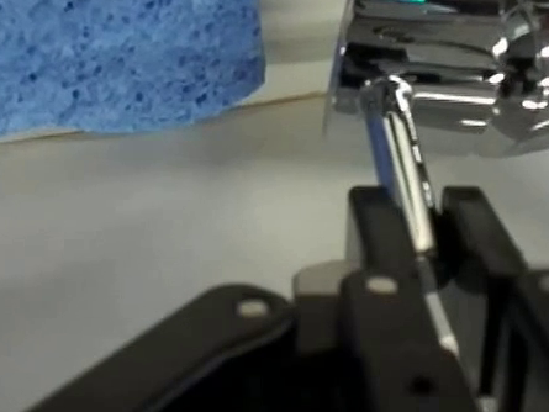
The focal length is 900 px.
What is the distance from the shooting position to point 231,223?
241 mm

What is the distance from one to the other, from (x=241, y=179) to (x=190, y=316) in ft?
0.45

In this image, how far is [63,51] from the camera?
220mm

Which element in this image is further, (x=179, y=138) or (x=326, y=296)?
(x=179, y=138)

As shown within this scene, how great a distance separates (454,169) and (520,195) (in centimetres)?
2.0

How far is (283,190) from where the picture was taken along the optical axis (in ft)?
0.83

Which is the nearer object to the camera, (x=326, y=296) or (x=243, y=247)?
(x=326, y=296)

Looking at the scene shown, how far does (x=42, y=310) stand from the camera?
8.29 inches

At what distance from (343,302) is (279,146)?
0.15 metres

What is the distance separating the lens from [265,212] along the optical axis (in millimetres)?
245

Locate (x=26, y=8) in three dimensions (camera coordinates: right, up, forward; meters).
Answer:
(-0.058, 0.046, 0.207)

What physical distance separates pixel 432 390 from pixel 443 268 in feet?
0.22

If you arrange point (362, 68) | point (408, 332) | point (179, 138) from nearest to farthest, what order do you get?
point (408, 332) → point (362, 68) → point (179, 138)

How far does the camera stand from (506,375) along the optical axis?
13.4 centimetres

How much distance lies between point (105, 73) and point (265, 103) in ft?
0.22

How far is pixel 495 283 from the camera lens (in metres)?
0.14

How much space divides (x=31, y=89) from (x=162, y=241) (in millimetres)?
50

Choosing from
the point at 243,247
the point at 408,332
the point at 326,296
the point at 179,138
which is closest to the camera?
the point at 408,332

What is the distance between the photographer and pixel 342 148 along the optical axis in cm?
27.1

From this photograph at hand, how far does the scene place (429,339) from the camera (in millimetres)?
111

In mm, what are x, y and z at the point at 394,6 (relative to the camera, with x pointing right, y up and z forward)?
(27, 45, 201)

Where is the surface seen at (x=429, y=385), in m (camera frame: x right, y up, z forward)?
(0.017, -0.019, 0.099)

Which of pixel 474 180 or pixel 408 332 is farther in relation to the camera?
pixel 474 180
